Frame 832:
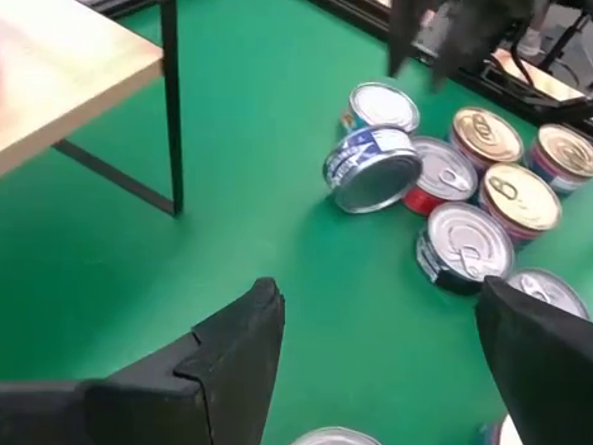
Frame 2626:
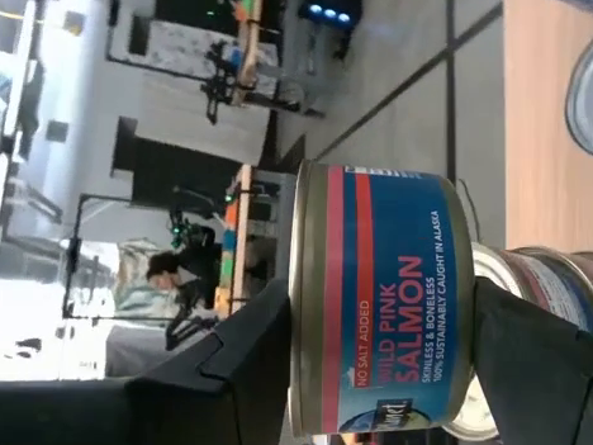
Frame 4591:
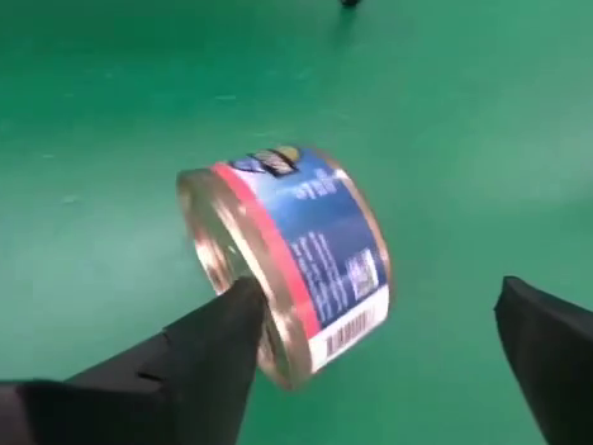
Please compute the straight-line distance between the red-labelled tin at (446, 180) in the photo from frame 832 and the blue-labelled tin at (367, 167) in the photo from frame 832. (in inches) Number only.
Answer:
4.5
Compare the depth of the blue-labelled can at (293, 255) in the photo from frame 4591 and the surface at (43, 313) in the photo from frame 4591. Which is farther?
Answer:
surface at (43, 313) in the photo from frame 4591
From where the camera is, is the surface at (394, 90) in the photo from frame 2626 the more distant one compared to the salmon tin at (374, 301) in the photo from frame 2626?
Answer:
Yes
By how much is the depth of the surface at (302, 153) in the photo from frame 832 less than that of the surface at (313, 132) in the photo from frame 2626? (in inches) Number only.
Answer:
149.0
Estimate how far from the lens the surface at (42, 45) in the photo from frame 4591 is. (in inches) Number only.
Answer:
8.2
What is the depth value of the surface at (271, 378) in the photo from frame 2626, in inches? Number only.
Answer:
3.0
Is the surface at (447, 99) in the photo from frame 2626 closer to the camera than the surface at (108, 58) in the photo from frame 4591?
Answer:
No
